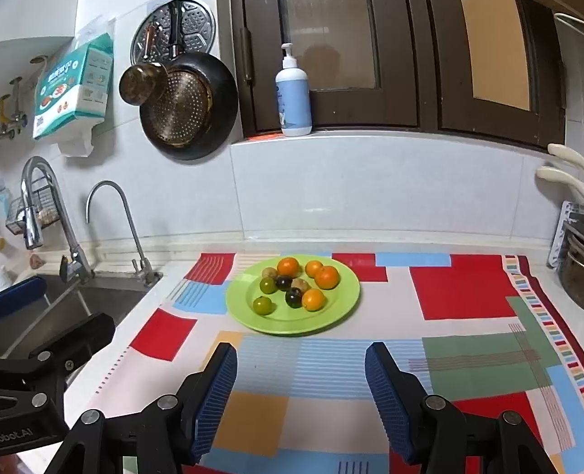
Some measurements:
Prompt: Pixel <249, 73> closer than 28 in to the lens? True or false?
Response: true

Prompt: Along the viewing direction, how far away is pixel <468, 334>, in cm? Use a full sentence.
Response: Pixel <468, 334> sits 32.3 cm from the camera.

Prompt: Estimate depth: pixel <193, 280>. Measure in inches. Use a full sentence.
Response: Measured from the camera, pixel <193, 280> is 20.5 in away.

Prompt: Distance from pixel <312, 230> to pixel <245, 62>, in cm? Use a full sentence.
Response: From pixel <245, 62> to pixel <312, 230> it is 38.1 cm.

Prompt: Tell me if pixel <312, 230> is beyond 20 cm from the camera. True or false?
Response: true

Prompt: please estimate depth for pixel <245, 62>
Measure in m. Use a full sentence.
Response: Pixel <245, 62> lies at roughly 0.487 m from the camera.

